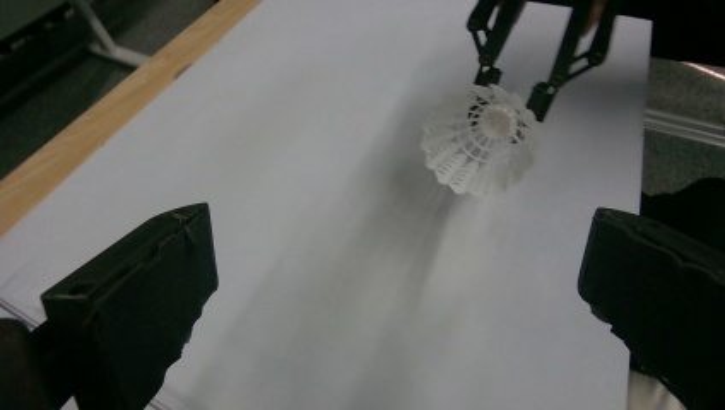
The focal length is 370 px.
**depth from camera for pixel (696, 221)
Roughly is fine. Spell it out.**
twenty-nine centimetres

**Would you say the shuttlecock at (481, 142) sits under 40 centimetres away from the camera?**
yes

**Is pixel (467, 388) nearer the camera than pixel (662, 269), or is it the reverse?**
pixel (662, 269)

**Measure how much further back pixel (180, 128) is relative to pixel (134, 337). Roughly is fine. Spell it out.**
thirty-three centimetres

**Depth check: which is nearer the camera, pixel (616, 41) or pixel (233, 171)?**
pixel (233, 171)

